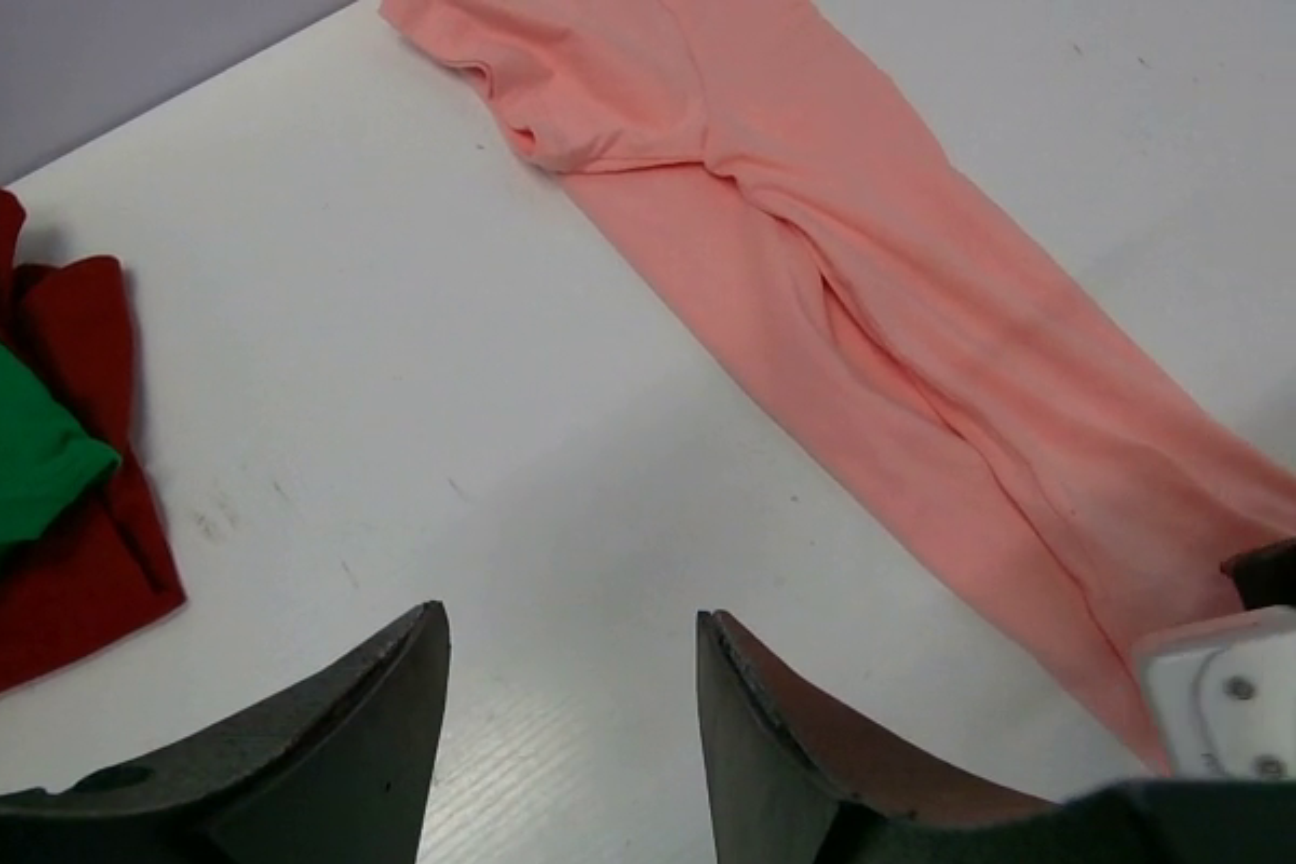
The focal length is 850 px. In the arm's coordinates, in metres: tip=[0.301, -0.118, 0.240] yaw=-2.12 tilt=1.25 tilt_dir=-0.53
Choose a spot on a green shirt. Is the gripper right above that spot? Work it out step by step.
Green shirt: pixel (3, 459)
Going straight down, the gripper lands at: (618, 760)
Offset right in the image ≈ -0.266 m
Offset up in the image ≈ 0.117 m
Image right, in the arm's axes = (cos(yaw), sin(yaw)) = (cos(-2.12), sin(-2.12)) = (-0.522, -0.853)
Image up, in the arm's axes = (-sin(yaw), cos(yaw)) = (0.853, -0.522)
Move = offset right × image right + offset up × image up = -0.266 × (-0.522, -0.853) + 0.117 × (0.853, -0.522) = (0.239, 0.166) m
Target = tip + move = (0.301, -0.118) + (0.239, 0.166) = (0.540, 0.048) m
Length of the move = √(0.239² + 0.166²) = 0.291 m
Lined up (within 0.02 m)? 0.291 ≥ 0.02, so no
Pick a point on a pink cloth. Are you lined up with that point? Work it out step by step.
Pink cloth: pixel (761, 171)
Going straight down, the gripper lands at: (618, 760)
Offset right in the image ≈ 0.075 m
Offset up in the image ≈ 0.304 m
Image right, in the arm's axes = (cos(yaw), sin(yaw)) = (cos(-2.12), sin(-2.12)) = (-0.522, -0.853)
Image up, in the arm's axes = (-sin(yaw), cos(yaw)) = (0.853, -0.522)
Move = offset right × image right + offset up × image up = 0.075 × (-0.522, -0.853) + 0.304 × (0.853, -0.522) = (0.220, -0.223) m
Target = tip + move = (0.301, -0.118) + (0.220, -0.223) = (0.521, -0.341) m
Length of the move = √(0.220² + (-0.223)²) = 0.313 m
Lined up (within 0.02 m)? 0.313 ≥ 0.02, so no
